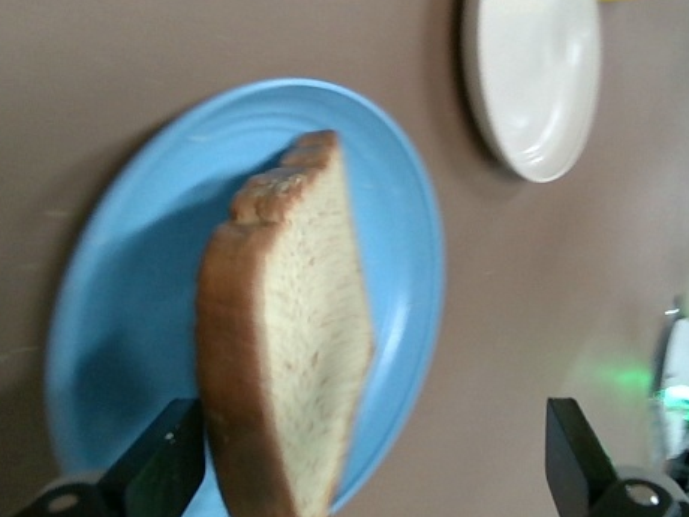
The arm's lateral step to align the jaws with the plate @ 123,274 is 4 in left.
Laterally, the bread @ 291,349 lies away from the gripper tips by 1 in left.
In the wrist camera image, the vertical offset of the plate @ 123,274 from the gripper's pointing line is 1 in up.
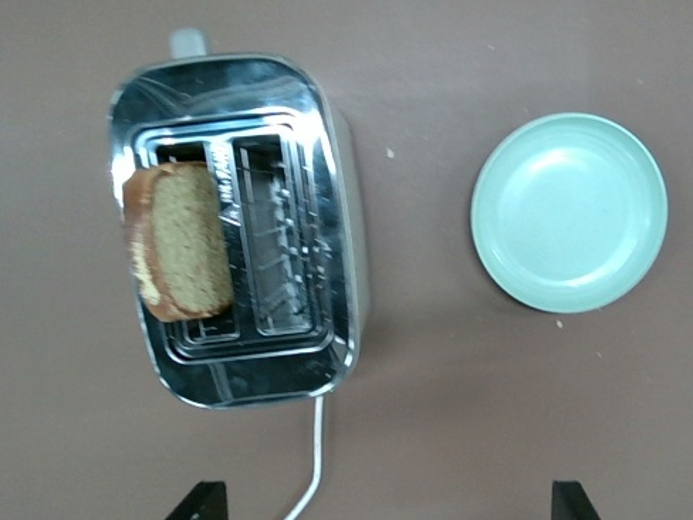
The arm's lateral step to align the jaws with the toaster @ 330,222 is 2 in left.
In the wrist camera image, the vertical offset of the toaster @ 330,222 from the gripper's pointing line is 3 in up.
